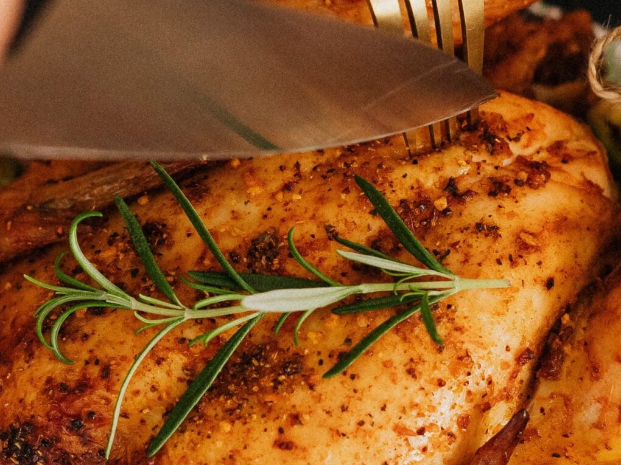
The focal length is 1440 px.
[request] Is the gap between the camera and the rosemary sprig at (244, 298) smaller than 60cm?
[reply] Yes.
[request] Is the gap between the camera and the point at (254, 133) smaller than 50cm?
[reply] Yes.
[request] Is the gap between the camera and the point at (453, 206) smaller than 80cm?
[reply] Yes.
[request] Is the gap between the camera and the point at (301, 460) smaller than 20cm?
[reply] No.
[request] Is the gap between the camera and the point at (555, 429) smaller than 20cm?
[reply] No.
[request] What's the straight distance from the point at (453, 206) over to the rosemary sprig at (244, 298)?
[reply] My estimate is 0.062m.
